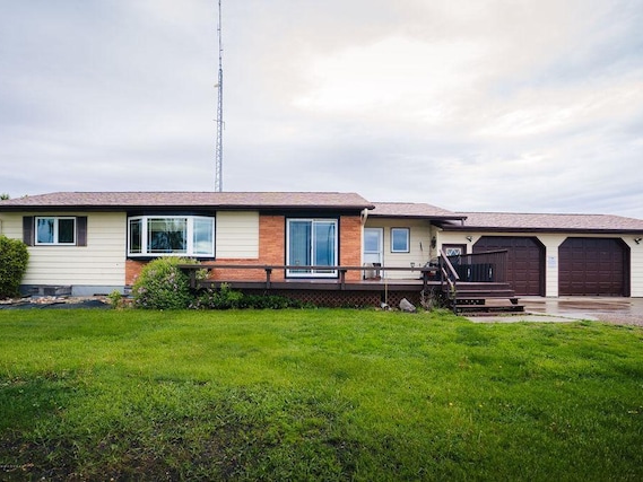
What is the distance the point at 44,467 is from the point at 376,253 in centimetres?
1361

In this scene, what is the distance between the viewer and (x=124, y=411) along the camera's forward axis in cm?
360

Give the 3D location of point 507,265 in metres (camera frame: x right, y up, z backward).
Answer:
(7.86, -1.06, -16.12)

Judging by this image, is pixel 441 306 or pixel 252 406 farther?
pixel 441 306

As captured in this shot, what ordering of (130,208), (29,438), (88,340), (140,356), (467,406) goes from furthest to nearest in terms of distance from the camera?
(130,208) → (88,340) → (140,356) → (467,406) → (29,438)

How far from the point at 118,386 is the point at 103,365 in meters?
1.00

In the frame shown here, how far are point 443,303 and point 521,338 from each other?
14.6ft

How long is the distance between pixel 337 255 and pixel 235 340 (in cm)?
668

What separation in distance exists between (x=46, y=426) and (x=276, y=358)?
2.75m

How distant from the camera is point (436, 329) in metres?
7.66

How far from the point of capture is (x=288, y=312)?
10.2m

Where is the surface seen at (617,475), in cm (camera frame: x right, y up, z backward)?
(205, -163, -266)

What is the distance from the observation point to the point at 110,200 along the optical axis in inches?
525

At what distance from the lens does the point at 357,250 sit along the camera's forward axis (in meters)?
12.8

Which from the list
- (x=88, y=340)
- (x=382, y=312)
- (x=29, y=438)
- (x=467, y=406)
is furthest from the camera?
(x=382, y=312)

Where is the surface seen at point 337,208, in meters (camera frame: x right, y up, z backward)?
(0.51, 1.05, -12.29)

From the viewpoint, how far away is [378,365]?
511 centimetres

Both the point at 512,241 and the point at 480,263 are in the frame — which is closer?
the point at 480,263

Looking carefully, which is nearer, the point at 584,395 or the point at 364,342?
the point at 584,395

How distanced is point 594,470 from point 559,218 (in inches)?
706

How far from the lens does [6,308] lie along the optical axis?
10.5 m

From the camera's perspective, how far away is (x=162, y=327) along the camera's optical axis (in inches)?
306

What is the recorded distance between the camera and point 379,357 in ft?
18.2
